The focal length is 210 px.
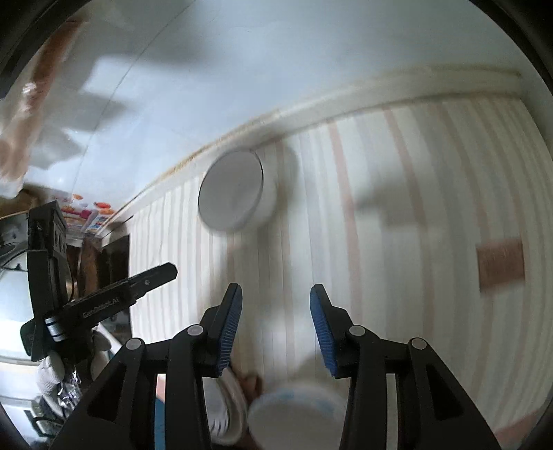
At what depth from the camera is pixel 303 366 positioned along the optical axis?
22.9cm

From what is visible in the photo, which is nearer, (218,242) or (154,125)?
(154,125)

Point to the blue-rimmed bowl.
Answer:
(293,419)

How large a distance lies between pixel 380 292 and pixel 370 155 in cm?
15.5

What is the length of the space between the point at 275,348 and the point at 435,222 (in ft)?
0.796

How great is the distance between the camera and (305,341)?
0.234 m

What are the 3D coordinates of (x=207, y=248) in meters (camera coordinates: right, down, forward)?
(-0.114, 0.020, 0.344)

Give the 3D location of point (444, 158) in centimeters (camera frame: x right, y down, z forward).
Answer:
(19.1, -8.7, 17.3)

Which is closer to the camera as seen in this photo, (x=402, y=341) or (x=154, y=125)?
(x=402, y=341)

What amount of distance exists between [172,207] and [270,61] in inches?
14.09

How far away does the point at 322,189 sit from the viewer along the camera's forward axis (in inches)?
9.88

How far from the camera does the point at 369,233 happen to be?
8.45 inches

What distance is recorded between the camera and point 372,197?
21.8 cm

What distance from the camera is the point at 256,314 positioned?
0.275 m

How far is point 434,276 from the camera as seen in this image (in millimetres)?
171

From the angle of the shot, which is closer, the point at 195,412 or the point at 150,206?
the point at 195,412

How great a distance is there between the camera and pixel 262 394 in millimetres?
251

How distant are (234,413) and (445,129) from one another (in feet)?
1.531
